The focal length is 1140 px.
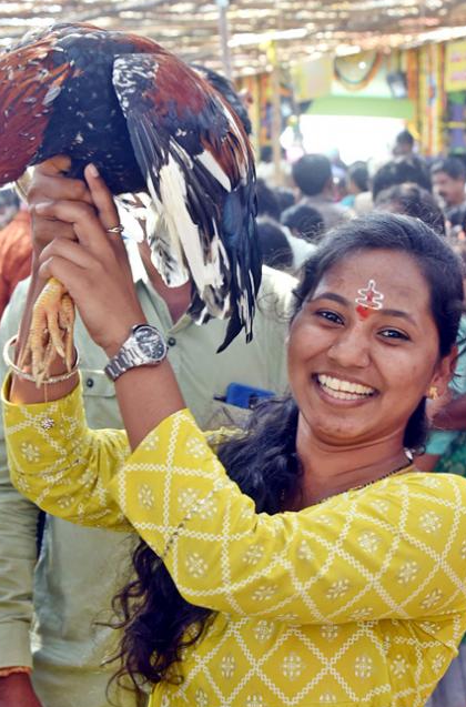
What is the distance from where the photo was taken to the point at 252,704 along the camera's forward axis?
60.4 inches

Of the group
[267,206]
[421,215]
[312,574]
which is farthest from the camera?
[267,206]

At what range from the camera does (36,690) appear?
7.33 ft

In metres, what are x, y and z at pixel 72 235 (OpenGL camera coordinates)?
(-0.21, 0.16, -1.50)

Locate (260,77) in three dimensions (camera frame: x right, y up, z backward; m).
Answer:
(0.33, 3.35, -13.79)

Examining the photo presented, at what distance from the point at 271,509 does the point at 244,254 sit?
1.32ft

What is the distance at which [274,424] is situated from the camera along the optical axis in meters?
1.82

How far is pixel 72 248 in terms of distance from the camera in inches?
57.7

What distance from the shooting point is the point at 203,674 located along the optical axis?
158cm

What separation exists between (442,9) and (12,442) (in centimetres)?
915

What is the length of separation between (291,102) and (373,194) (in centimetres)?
815

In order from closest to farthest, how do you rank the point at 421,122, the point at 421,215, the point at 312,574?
the point at 312,574
the point at 421,215
the point at 421,122

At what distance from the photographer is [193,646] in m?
1.61

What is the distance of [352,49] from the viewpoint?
1232 centimetres

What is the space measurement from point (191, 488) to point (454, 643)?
1.69 feet

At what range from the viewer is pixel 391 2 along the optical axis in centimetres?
995

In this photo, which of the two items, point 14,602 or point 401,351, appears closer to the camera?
point 401,351

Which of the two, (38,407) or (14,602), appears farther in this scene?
(14,602)

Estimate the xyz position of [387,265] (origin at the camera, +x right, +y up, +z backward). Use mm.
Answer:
(231, 131, -1705)

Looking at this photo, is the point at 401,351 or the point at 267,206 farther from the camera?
the point at 267,206

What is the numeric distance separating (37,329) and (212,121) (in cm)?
44

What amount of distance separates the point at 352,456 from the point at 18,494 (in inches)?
30.7

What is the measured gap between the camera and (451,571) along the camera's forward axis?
1.52 meters
